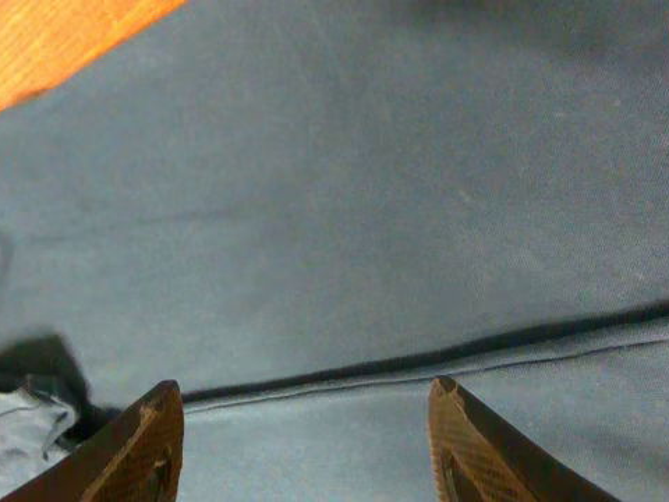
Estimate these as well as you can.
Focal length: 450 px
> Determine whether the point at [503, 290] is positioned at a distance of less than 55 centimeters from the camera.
Yes.
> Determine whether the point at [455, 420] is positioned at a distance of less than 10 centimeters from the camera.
Yes.
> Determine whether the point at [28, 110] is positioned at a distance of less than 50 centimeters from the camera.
Yes.
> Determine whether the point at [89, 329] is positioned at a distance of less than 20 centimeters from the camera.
No.
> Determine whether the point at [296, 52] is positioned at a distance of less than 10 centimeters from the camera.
No.
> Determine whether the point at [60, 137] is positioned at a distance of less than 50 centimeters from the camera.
Yes.
